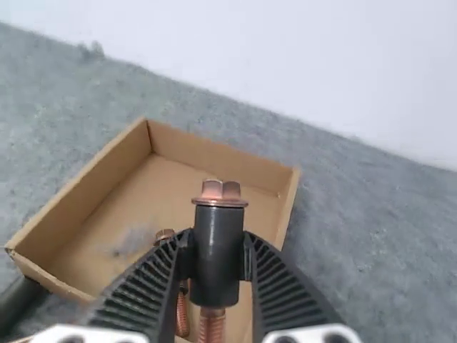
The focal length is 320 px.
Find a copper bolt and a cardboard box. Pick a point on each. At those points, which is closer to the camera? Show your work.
Copper bolt: pixel (183, 330), depth: about 20.8 cm
Cardboard box: pixel (143, 179), depth: about 28.8 cm
Compare the depths: 20.8 < 28.8
Answer: copper bolt
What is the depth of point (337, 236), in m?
0.271
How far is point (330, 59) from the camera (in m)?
0.342
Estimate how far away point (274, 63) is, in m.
0.365
